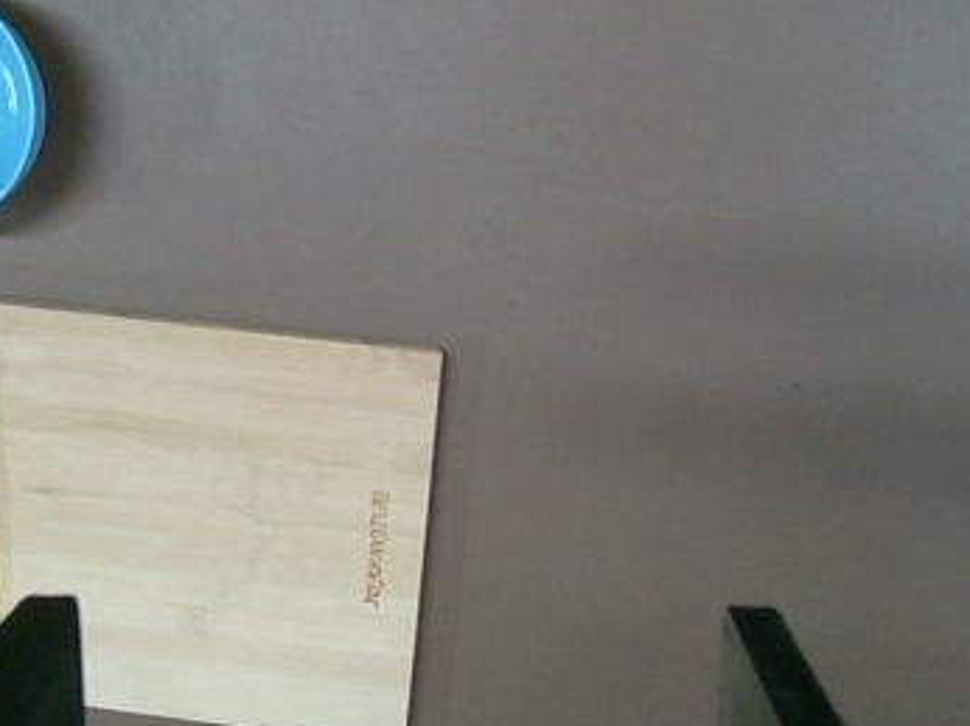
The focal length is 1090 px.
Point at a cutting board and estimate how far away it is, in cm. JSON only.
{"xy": [222, 483], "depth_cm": 62.8}
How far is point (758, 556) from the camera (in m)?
0.631
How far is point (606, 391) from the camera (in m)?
0.623
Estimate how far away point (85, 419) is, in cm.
62.7
